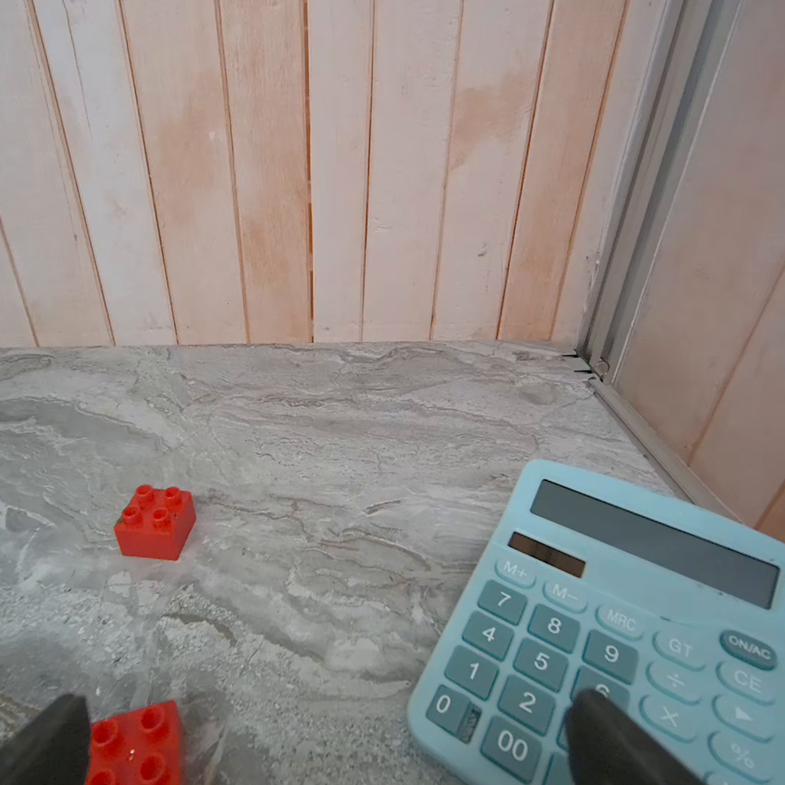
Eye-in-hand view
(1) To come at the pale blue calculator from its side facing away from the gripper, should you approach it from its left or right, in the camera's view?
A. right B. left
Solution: A
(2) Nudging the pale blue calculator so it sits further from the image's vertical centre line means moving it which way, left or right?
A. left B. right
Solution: B
